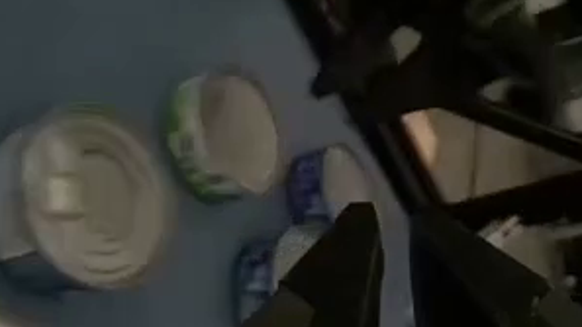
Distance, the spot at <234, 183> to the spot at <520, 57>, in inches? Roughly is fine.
around 7 in

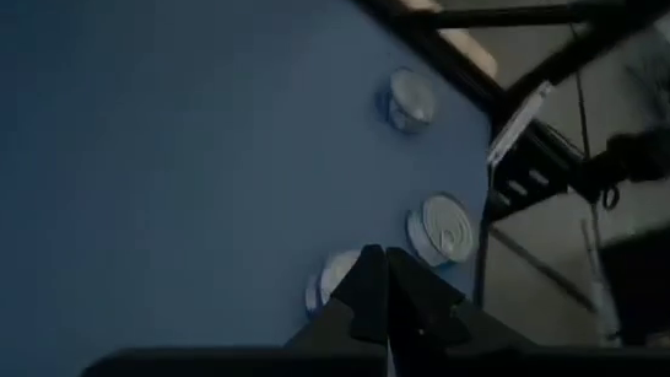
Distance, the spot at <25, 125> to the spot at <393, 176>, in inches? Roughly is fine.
around 14 in

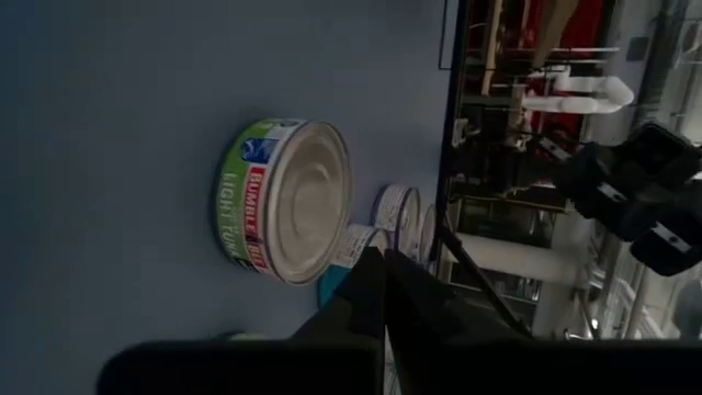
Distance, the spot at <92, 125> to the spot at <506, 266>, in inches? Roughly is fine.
around 190 in

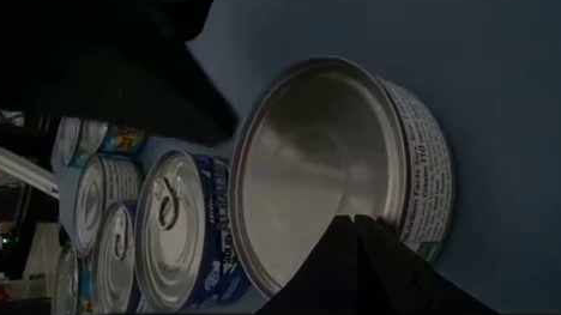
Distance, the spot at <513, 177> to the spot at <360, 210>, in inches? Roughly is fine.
around 2 in

